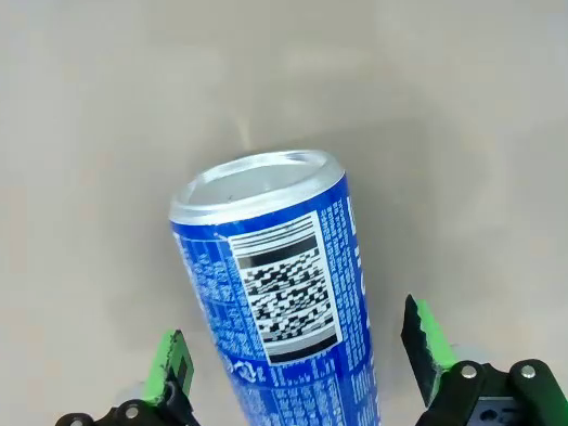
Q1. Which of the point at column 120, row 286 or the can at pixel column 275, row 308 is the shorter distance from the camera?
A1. The can at pixel column 275, row 308 is closer.

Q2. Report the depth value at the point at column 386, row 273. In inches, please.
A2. About 6.0 inches from the camera.

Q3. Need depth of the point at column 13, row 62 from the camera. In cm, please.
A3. I'd estimate 11.7 centimetres.

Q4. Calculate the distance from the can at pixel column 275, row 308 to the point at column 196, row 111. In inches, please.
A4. approx 2.9 inches

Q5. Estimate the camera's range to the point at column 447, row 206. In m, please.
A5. Around 0.145 metres.

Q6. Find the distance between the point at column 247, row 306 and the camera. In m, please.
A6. 0.096 metres from the camera.

